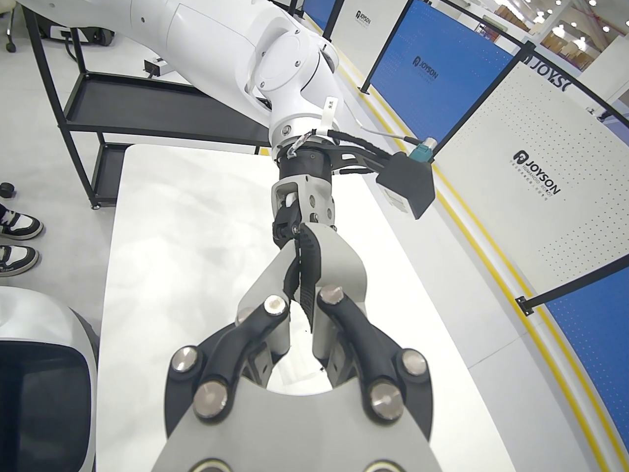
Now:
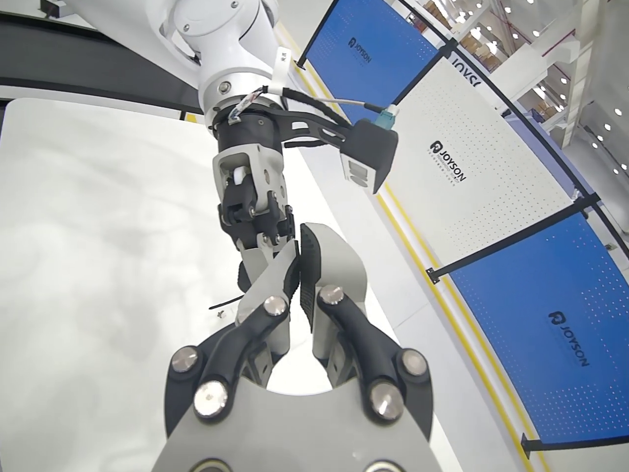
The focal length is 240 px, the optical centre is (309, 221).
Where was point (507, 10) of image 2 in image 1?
[592, 3]
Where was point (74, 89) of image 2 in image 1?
[178, 135]
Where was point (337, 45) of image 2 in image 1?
[401, 66]
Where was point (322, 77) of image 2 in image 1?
[386, 99]
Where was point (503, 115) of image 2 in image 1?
[601, 118]
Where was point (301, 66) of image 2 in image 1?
[365, 91]
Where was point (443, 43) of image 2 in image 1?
[518, 48]
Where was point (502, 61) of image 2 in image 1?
[594, 58]
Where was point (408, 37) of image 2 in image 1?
[478, 47]
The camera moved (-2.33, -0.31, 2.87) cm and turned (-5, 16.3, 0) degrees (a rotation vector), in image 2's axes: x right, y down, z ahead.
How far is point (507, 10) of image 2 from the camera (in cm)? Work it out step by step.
Match in image 1: (592, 3)
Lens distortion: too large to triangulate
Depth by eye ≈ 362.0 cm
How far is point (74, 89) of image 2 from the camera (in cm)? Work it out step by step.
Match in image 1: (178, 135)
Lens distortion: too large to triangulate
Depth by eye ≈ 58.3 cm
